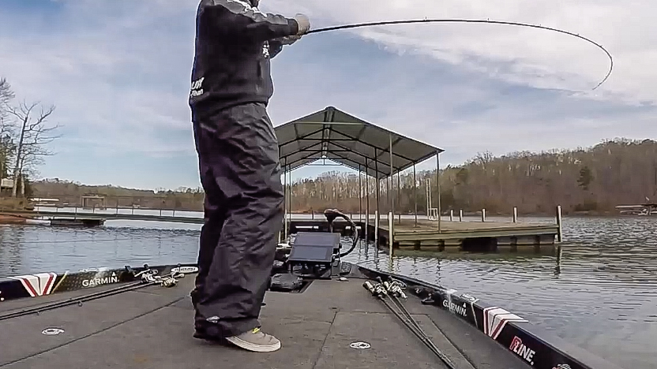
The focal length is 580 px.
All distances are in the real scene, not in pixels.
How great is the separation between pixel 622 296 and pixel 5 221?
31.1 m

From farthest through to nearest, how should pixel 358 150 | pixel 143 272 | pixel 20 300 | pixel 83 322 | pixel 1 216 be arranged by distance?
pixel 1 216, pixel 358 150, pixel 143 272, pixel 20 300, pixel 83 322

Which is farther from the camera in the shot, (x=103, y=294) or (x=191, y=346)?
(x=103, y=294)

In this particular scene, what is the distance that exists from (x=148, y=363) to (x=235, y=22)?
131 cm

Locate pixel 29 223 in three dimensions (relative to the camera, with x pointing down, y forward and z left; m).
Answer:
(2.11, 30.31, 16.15)

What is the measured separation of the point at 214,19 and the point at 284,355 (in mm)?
1341

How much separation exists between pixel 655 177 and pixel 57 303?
8539cm

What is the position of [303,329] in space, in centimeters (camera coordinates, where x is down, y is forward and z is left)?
(65, 261, 12)

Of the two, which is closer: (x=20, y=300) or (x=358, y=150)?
(x=20, y=300)

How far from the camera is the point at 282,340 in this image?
2.40 meters

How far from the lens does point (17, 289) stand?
3.18m

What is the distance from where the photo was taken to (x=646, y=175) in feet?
253

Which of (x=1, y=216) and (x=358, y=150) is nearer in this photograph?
(x=358, y=150)

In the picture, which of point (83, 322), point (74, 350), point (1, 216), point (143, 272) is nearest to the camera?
point (74, 350)

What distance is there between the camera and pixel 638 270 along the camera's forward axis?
516 inches

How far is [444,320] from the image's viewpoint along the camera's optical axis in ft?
9.63

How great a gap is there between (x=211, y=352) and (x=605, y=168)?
85.6 meters

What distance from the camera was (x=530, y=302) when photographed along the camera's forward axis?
28.1 ft

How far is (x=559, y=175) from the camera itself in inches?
3047

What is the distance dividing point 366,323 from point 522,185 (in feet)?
238

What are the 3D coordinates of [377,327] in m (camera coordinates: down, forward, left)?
(0.66, 2.70, -0.22)

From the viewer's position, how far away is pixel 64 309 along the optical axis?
2.91 metres

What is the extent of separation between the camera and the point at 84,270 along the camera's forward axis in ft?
12.3
